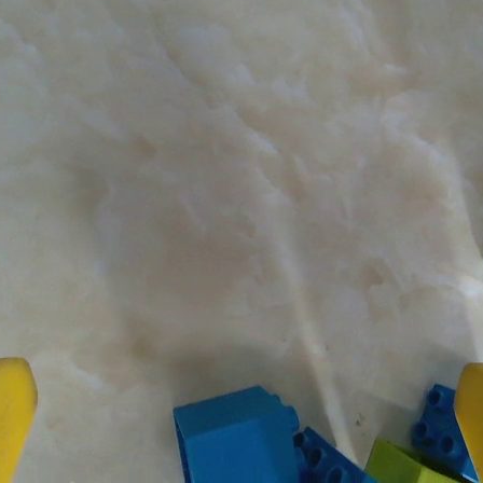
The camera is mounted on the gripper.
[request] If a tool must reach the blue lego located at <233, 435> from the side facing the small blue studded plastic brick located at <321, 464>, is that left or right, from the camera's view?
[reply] right
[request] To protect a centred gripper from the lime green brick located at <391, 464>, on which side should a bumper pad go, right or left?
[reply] right
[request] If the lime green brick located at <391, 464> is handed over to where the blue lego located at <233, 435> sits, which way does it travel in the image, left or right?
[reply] left
